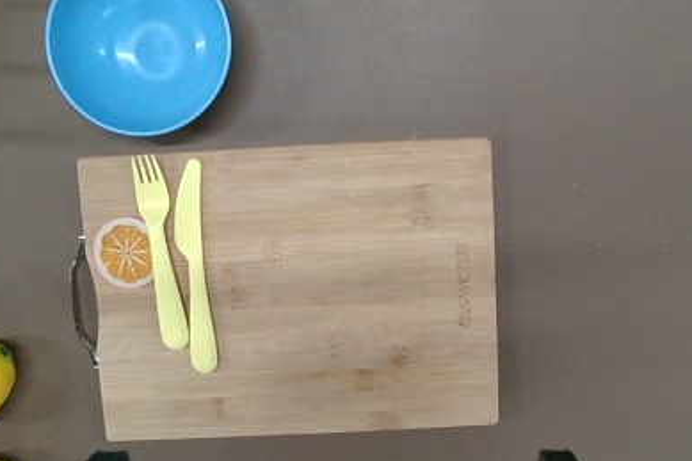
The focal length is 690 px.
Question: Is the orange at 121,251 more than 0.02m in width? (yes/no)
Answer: yes

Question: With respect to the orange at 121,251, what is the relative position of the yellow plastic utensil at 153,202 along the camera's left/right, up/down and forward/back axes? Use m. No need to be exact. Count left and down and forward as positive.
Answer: -0.03, -0.04, -0.01

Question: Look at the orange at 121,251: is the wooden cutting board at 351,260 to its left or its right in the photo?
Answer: right

